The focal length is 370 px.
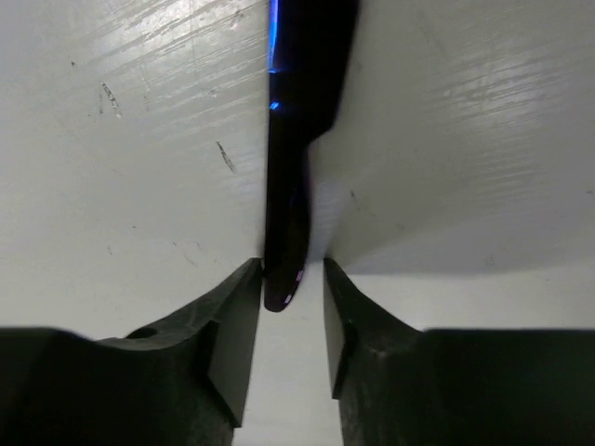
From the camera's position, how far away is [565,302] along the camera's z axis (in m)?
0.144

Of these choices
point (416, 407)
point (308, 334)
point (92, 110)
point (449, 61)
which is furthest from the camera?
point (308, 334)

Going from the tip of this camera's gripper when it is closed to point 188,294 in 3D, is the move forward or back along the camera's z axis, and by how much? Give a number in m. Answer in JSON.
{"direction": "forward", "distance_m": 0.032}

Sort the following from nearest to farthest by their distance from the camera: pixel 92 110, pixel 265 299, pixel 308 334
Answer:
pixel 92 110 < pixel 265 299 < pixel 308 334

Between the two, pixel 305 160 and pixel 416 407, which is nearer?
pixel 416 407

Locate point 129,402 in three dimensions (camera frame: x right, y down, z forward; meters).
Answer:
(-0.024, 0.025, 0.049)

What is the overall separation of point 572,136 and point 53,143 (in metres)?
0.158

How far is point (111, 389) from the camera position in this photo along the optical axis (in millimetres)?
44

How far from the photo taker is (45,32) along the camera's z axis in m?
0.095

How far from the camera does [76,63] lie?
10.0cm

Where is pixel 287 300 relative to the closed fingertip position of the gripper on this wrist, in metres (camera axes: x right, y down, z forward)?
(-0.002, 0.017, 0.017)

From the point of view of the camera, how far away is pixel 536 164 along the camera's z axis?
102mm

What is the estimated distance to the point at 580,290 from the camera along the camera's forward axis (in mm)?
138

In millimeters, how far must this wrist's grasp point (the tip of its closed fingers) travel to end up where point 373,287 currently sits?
36

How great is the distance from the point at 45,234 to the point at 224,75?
124 millimetres

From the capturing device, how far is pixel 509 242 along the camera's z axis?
0.125 m

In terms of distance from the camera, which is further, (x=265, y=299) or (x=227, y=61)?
(x=265, y=299)

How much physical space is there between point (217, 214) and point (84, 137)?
0.050 meters

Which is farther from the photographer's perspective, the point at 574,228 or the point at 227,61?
the point at 574,228

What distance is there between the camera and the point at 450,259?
0.444 ft

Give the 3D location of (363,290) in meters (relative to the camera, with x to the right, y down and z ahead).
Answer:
(0.025, 0.030, 0.158)

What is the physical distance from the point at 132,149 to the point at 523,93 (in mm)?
115

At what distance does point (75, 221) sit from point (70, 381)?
0.450 ft

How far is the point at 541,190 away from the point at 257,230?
0.313ft

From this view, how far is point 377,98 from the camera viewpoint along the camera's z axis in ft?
0.312

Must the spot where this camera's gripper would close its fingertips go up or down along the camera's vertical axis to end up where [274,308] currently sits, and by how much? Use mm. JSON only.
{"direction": "down", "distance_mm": 22}

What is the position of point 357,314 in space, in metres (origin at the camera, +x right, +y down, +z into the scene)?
(0.012, 0.022, 0.087)
